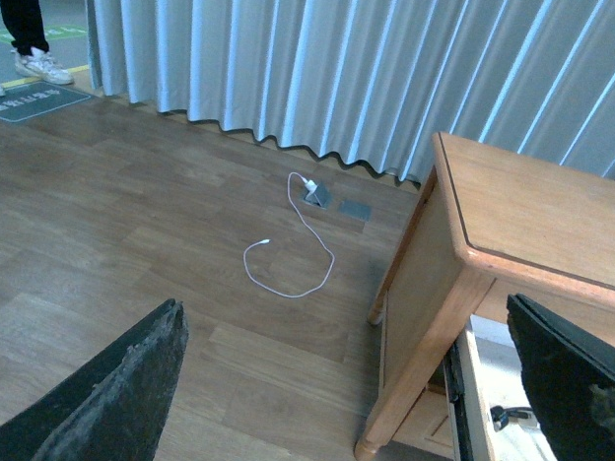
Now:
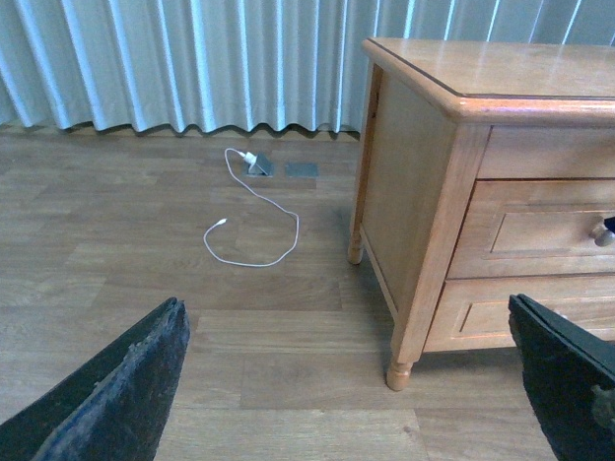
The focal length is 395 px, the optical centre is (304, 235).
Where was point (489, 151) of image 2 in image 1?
[489, 296]
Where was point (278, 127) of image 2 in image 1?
[347, 161]
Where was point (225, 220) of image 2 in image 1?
[268, 240]
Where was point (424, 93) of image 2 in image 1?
[449, 224]
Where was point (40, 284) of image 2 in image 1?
[99, 253]
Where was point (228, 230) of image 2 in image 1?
[267, 251]
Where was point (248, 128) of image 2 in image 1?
[320, 154]
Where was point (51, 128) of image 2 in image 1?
[151, 108]
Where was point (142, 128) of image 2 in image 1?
[227, 128]
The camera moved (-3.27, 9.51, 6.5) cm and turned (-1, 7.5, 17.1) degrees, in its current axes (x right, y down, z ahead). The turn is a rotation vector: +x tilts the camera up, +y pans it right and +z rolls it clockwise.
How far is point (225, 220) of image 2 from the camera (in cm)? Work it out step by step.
Match in image 1: (268, 240)
Lens distortion: small
Corrected for the turn = (268, 240) rotated by (1, -7.5, -17.1) degrees = (218, 252)
Disparity in y = 252 − 220 = 32 px
Pixels from centre = 252 − 235 = 17 px
Depth = (focal length × move down − pixels from centre × move ahead) / disparity = (395 × 9.51 − 17 × 6.5) / 32 = (3756.45 − 110.5) / 32 = 3645.95 / 32 = 113.9 cm
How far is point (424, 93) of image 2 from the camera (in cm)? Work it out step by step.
Match in image 1: (449, 224)
Lens distortion: small
Corrected for the turn = (449, 224) rotated by (1, -7.5, -17.1) degrees = (383, 185)
Disparity in y = 185 − 93 = 92 px
Pixels from centre = 185 − 235 = -50 px
Depth = (focal length × move down − pixels from centre × move ahead) / disparity = (395 × 9.51 − (-50) × 6.5) / 92 = (3756.45 − (-325)) / 92 = 4081.45 / 92 = 44.4 cm
